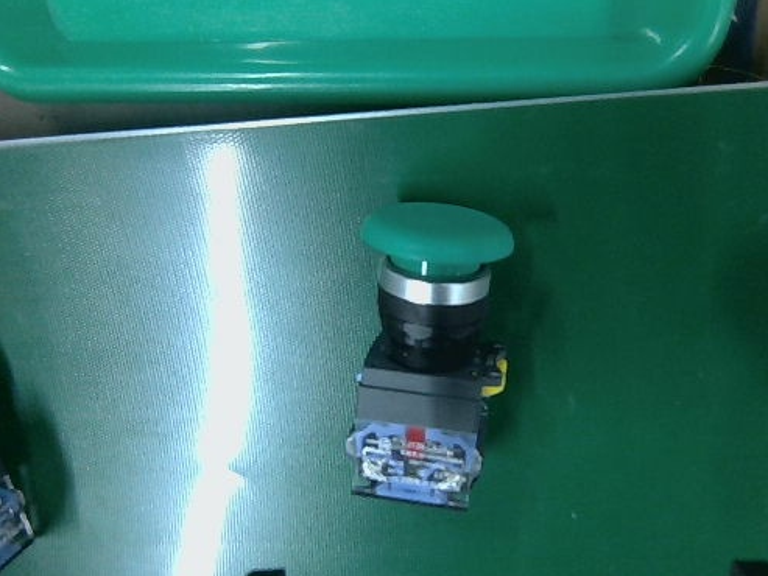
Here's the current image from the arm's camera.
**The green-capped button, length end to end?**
Roughly 1.5 inches

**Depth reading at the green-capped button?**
Roughly 6.9 inches

